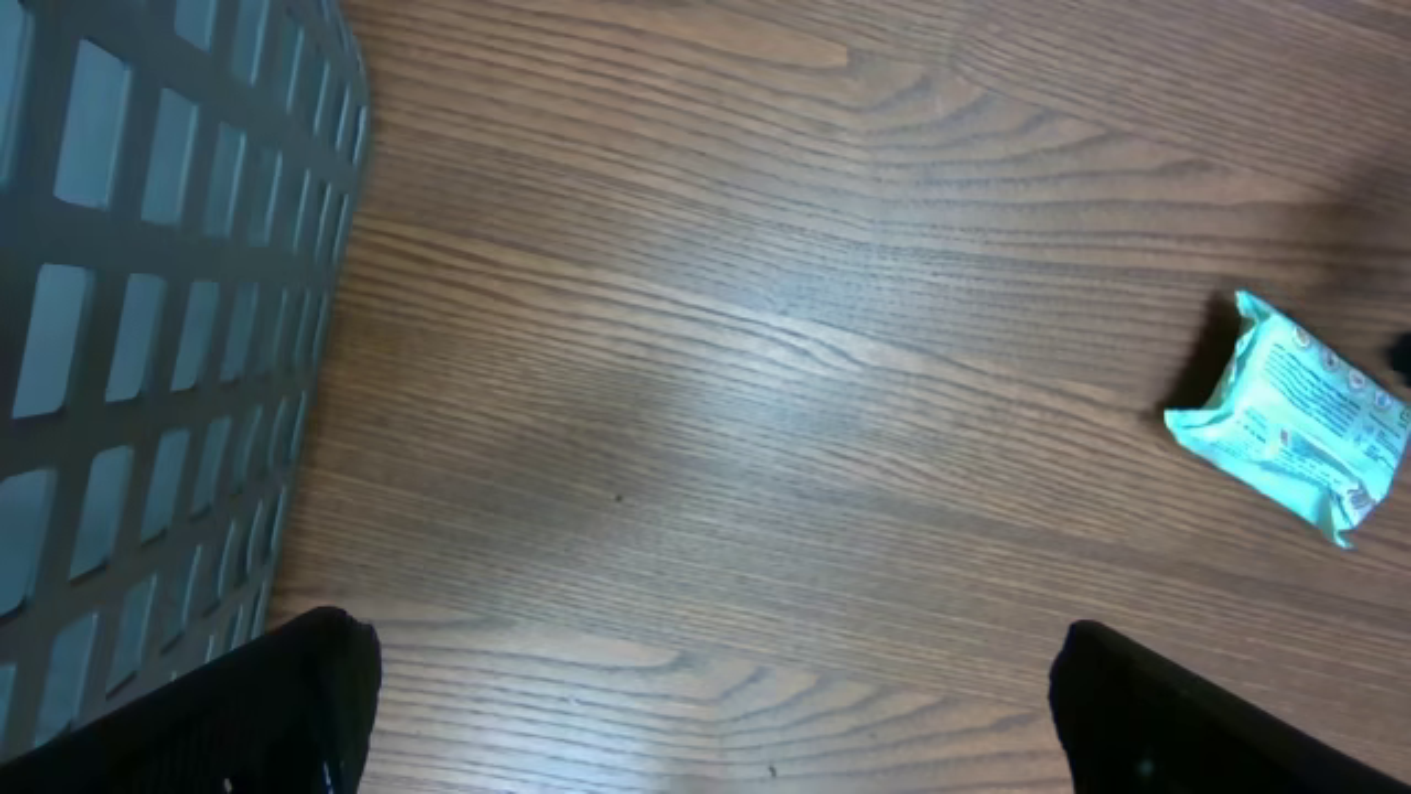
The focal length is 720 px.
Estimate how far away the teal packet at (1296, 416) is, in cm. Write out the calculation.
Actual span ≈ 7.1 cm
Opposite edges: (1253, 485), (1336, 355)
Span in the image = √((1336 - 1253)² + (485 - 355)²) = 154 px
Distance from the camera = focal length · actual span / span in the image = 720 · 7.1 / 154 = 33.2 cm
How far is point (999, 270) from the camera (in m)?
0.335
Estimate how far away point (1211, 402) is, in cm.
33.6
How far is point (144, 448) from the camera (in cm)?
15.9
